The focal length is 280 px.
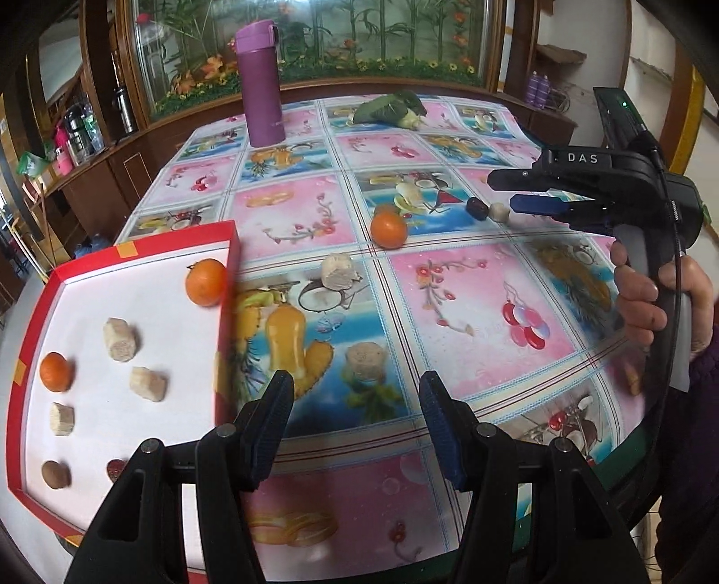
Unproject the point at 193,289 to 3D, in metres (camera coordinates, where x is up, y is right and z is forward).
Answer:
(0.011, -0.115, 0.172)

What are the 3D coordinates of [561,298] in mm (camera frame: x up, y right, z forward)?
(6, 184, 200)

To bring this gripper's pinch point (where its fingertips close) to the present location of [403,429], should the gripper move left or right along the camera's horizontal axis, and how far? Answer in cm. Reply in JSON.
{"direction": "right", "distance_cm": 2.7}

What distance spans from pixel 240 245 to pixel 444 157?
31.3 cm

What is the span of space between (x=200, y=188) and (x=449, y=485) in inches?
16.50

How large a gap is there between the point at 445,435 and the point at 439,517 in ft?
0.25

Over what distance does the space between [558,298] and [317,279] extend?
212mm

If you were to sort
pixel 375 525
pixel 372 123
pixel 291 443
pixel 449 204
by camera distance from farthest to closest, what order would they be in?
pixel 372 123 → pixel 449 204 → pixel 291 443 → pixel 375 525

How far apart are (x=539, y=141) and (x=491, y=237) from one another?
50.9 cm

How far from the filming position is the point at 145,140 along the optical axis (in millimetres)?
894

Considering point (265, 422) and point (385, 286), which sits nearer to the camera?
point (265, 422)

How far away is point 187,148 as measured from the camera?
16.10 inches

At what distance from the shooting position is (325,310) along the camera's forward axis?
0.20 m

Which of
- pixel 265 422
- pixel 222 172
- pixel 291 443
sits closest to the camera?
pixel 265 422

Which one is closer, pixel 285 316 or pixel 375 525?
pixel 375 525

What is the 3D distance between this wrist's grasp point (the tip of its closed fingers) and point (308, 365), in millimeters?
50

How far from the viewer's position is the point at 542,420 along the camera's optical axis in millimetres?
139

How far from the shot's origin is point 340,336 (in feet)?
0.60

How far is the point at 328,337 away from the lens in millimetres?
183

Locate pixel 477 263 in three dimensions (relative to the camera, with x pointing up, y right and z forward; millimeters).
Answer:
(35, 105, 223)

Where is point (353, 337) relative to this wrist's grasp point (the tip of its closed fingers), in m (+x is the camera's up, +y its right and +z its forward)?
(0.013, -0.002, 0.052)

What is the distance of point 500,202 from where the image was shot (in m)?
0.29

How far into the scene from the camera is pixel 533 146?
45.6 centimetres

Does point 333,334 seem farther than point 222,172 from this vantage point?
No

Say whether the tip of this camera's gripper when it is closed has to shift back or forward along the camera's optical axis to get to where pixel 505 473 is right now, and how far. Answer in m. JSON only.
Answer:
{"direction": "back", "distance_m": 0.076}

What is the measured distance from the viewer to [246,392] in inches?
6.24

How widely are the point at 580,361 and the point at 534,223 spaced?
0.18m
